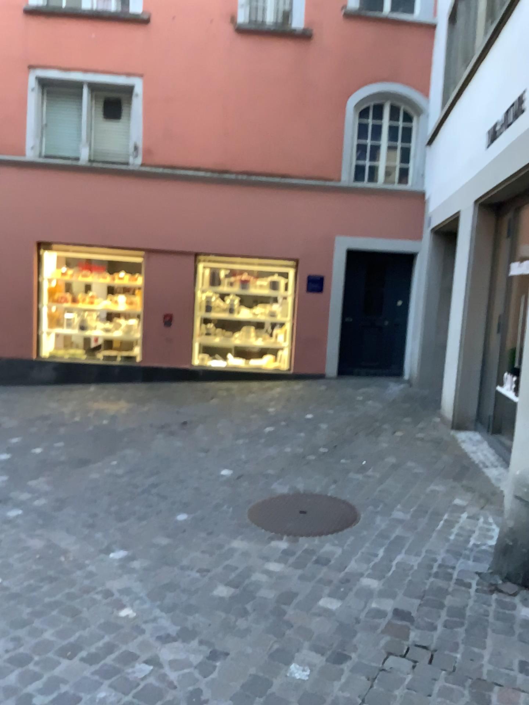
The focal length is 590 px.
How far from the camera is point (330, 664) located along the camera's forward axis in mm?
2248

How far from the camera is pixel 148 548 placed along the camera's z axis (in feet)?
10.8

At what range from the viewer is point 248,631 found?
247 centimetres

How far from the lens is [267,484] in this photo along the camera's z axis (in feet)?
14.5

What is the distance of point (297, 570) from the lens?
3.03 metres

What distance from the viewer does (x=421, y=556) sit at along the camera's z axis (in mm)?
3188

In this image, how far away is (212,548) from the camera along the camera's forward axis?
330 centimetres

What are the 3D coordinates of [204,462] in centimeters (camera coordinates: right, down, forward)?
(-50, 100, 498)

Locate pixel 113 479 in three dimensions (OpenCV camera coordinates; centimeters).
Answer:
(-116, 103, 452)

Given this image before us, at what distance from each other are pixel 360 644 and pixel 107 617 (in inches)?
42.6

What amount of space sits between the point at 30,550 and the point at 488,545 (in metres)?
2.57

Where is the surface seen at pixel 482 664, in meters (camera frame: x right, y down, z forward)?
(0.84, 1.22, 2.25)

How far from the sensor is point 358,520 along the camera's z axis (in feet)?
12.2

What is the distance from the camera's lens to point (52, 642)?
234cm
